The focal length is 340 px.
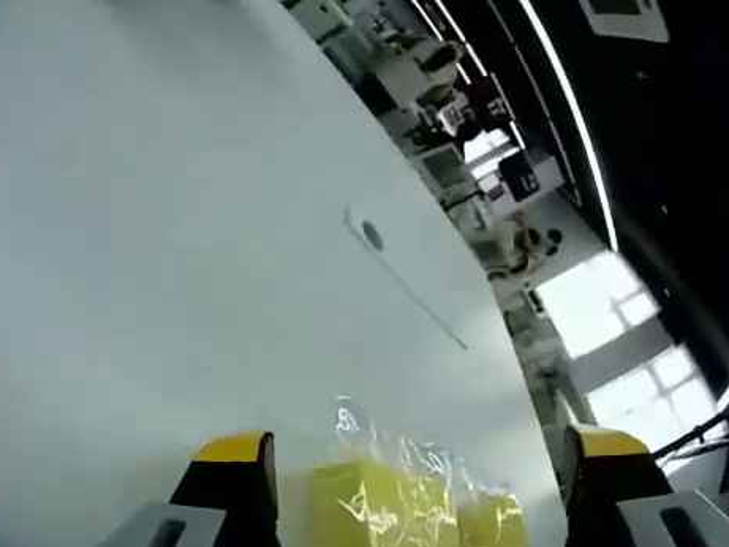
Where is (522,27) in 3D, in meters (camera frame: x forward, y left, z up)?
(3.491, -2.099, 3.623)

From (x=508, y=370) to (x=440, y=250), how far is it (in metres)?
0.33

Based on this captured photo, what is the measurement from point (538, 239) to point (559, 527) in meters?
2.62

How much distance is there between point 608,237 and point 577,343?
6.965 feet

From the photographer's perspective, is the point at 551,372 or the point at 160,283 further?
the point at 551,372

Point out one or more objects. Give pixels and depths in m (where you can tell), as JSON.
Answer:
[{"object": "bright window", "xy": [604, 302]}, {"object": "plastic wrappers", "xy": [399, 476], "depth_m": 0.152}]

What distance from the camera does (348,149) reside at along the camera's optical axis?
51.2cm

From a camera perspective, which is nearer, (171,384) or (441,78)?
(171,384)

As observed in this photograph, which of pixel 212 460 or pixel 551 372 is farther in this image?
pixel 551 372

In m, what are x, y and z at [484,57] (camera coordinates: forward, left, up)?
(4.873, -1.998, 3.948)

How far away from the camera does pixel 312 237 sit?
0.29 m

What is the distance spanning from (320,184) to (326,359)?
0.681 feet

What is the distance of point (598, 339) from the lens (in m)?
4.11

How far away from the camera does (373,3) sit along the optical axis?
4.05 m

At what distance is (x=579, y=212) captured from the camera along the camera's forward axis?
558.9cm

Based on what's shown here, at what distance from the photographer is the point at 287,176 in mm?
304

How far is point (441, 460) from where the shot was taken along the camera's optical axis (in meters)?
0.27

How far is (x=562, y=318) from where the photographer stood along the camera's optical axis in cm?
471.0
